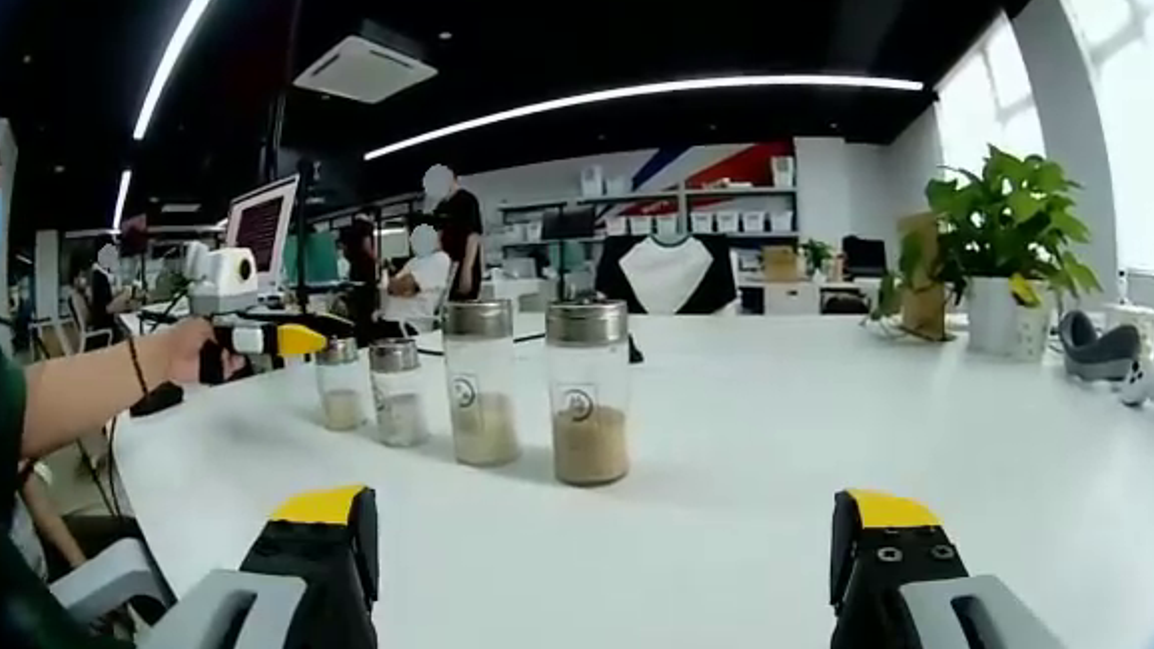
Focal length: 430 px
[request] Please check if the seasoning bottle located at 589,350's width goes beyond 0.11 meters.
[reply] no
